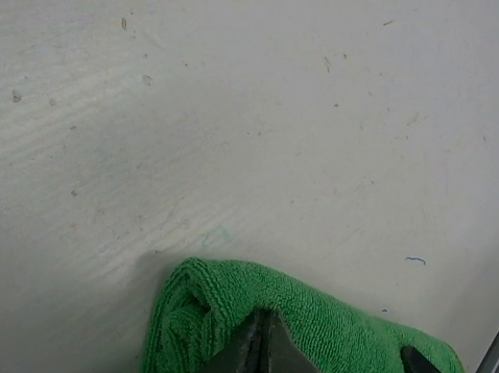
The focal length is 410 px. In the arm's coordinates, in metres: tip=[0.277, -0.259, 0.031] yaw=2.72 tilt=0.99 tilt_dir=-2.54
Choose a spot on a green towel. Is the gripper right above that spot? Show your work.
Green towel: pixel (209, 297)
Going straight down, the gripper lands at: (227, 304)
Offset right in the image ≈ -0.026 m
Offset up in the image ≈ 0.010 m
Image right, in the arm's axes = (cos(yaw), sin(yaw)) = (cos(2.72), sin(2.72)) = (-0.912, 0.409)
Image up, in the arm's axes = (-sin(yaw), cos(yaw)) = (-0.409, -0.912)
Move = offset right × image right + offset up × image up = -0.026 × (-0.912, 0.409) + 0.010 × (-0.409, -0.912) = (0.020, -0.020) m
Target = tip + move = (0.277, -0.259) + (0.020, -0.020) = (0.297, -0.279) m
Distance to move = √(0.020² + (-0.020)²) = 0.028 m
Lined up (within 0.02 m)? 0.028 ≥ 0.02, so no
